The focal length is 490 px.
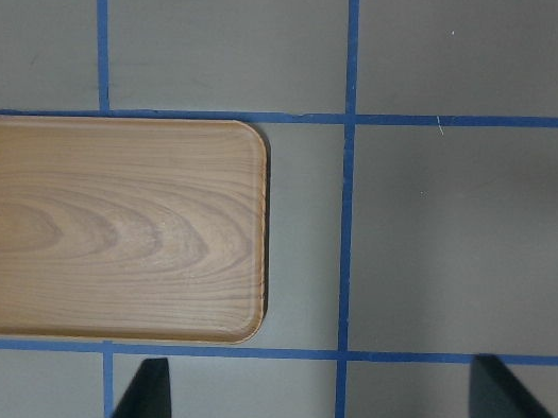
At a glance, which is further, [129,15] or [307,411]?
[307,411]

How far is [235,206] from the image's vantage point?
0.496 metres

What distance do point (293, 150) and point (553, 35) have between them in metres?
0.273

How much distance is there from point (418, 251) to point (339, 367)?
0.476ft

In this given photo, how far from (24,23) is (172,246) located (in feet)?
0.869

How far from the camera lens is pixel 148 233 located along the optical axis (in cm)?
50.2

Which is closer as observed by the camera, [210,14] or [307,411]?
[210,14]

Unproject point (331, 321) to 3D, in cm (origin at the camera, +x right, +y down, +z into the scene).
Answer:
(5.3, 11.6, 51.0)

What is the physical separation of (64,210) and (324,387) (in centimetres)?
32.4

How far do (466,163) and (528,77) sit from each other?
0.102 meters

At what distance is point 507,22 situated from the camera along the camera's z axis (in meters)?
0.465

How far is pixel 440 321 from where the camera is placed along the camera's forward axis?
0.506m

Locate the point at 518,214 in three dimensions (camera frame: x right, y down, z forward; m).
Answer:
(0.238, 0.006, 0.490)

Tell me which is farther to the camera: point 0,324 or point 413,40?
point 0,324

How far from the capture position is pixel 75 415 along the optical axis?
53.0cm

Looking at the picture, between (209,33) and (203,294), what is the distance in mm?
262

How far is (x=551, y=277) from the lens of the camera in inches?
19.56

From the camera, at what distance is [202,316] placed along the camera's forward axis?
51.1cm

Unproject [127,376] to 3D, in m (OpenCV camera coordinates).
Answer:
(-0.159, 0.175, 0.523)

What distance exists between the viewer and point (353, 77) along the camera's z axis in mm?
477

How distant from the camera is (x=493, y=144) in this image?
481mm
